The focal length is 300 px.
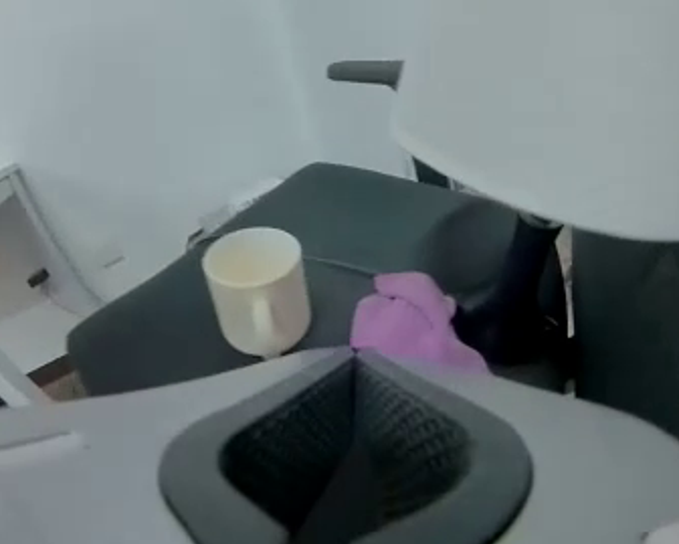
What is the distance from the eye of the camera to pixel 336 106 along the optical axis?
1.013 m

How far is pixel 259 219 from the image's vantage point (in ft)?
1.487

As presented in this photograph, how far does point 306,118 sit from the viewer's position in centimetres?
100.9

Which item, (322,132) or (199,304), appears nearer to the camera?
(199,304)

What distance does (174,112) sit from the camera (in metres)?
0.799

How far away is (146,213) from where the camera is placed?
2.981 feet

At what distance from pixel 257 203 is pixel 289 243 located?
251mm

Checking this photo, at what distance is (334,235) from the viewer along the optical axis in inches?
15.55

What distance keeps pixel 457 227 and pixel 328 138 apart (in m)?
0.866

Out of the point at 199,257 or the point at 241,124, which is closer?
the point at 199,257

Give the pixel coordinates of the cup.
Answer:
(257, 288)

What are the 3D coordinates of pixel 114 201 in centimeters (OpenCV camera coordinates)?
(-72.3, -19.2, 83.8)

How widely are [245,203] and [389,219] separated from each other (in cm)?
58.7

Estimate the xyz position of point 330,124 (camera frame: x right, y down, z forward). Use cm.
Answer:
(-3.9, -54.9, 104.7)

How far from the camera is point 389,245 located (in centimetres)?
36.5

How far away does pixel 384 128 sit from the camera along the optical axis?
3.633 feet

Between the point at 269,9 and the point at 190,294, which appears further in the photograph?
the point at 269,9

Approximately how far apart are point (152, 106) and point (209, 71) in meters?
0.209
